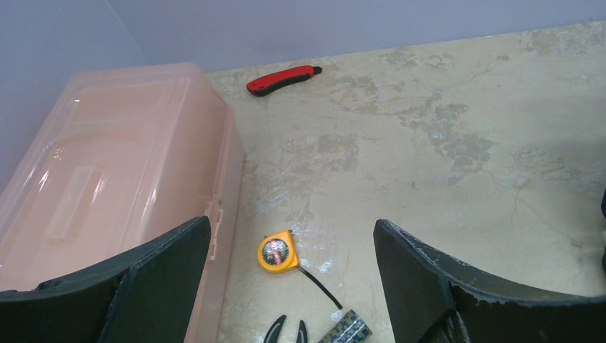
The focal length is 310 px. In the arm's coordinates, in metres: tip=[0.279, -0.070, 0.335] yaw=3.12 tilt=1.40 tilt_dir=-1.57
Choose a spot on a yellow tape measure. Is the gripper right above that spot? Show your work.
Yellow tape measure: pixel (276, 254)
Going straight down, the gripper lands at: (335, 314)
Gap right in the picture ≈ -0.082 m
Gap up in the picture ≈ 0.081 m
Picture right, in the arm's axes = (cos(yaw), sin(yaw)) = (cos(3.12), sin(3.12)) = (-1.000, 0.022)
Picture up, in the arm's axes = (-sin(yaw), cos(yaw)) = (-0.022, -1.000)
Move = gap right × picture right + gap up × picture up = -0.082 × (-1.000, 0.022) + 0.081 × (-0.022, -1.000) = (0.080, -0.083) m
New position = tip + move = (0.279, -0.070) + (0.080, -0.083) = (0.359, -0.153) m
Distance to move = √(0.080² + (-0.083)²) = 0.115 m
Lined up (within 0.02 m)? 0.115 ≥ 0.02, so no
